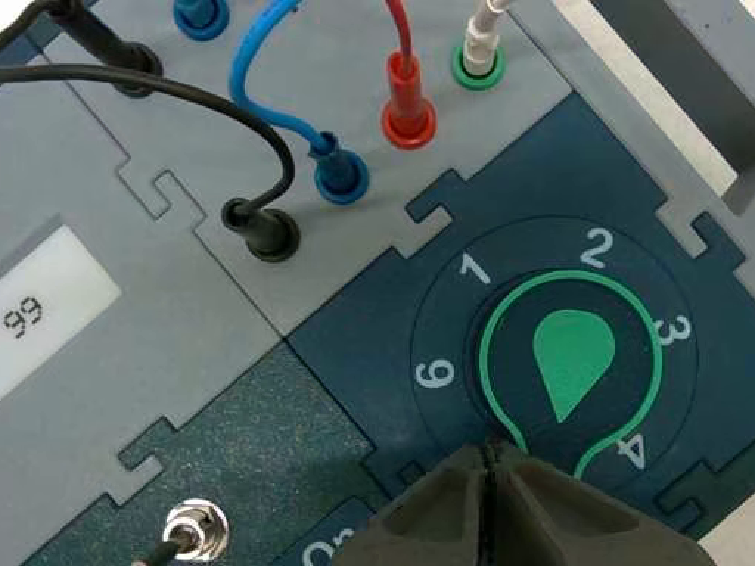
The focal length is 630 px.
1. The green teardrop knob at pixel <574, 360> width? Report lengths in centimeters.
4.0 centimeters
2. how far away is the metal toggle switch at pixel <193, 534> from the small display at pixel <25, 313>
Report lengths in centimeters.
The distance is about 6.9 centimeters.
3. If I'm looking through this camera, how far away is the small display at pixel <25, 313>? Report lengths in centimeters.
About 15.3 centimeters.
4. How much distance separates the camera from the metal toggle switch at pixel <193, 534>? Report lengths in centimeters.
The depth is 14.7 centimeters.
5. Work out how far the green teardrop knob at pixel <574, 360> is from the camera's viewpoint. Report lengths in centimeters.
13.5 centimeters from the camera.
